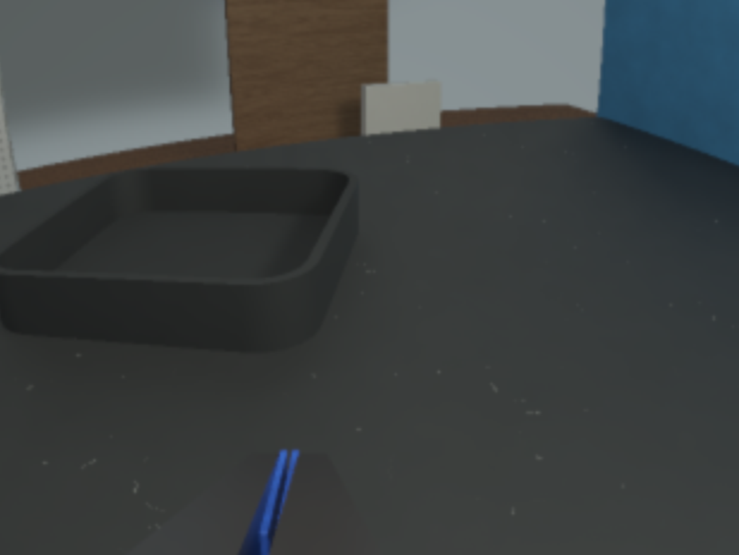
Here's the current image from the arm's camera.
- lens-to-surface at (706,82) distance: 0.916 meters
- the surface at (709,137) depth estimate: 0.936 meters
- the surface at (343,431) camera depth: 0.352 meters
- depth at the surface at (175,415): 0.363 meters
